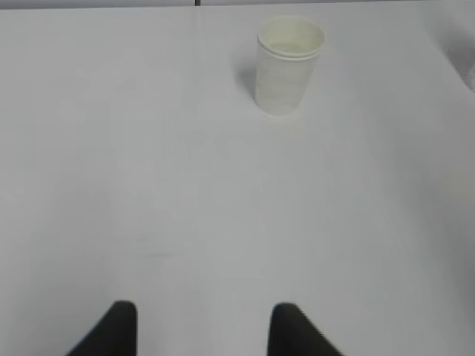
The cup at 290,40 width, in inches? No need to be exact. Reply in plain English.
Somewhere near 2 in.
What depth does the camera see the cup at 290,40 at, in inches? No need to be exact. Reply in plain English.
The camera is 21 in from the cup at 290,40.
